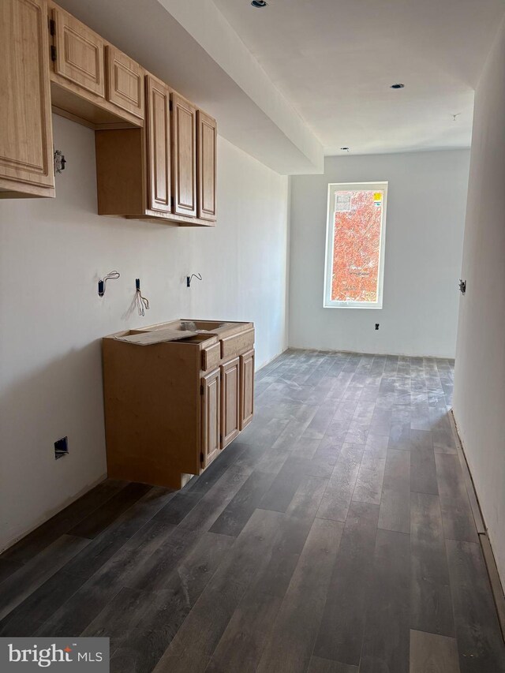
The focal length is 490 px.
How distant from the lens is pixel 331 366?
21.5 feet

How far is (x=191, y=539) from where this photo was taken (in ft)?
8.14

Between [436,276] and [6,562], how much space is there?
6307mm

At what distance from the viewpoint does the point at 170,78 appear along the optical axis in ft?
10.2

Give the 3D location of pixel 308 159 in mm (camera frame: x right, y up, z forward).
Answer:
(655, 2051, 5648)

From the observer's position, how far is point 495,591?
2.11 m

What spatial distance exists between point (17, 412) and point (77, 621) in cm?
101

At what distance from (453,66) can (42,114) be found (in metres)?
3.17

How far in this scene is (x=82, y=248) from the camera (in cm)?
280

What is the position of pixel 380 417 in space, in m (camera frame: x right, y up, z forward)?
(1.18, -0.75, 4.47)

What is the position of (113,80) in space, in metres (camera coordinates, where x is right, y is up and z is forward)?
(-0.69, 1.27, 2.41)

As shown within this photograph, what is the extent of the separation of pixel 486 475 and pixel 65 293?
2.54m

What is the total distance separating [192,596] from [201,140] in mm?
2818

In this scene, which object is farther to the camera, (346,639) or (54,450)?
(54,450)

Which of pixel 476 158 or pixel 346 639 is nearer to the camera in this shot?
pixel 346 639

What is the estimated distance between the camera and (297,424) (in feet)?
13.9

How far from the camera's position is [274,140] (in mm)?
4711

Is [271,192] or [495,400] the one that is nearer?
[495,400]

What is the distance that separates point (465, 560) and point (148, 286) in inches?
102

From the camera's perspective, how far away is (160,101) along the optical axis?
2881 millimetres

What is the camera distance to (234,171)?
16.7 ft

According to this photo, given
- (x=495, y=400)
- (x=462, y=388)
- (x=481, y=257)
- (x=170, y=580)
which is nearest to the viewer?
(x=170, y=580)

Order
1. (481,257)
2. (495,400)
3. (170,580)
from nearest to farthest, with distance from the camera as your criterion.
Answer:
(170,580) < (495,400) < (481,257)
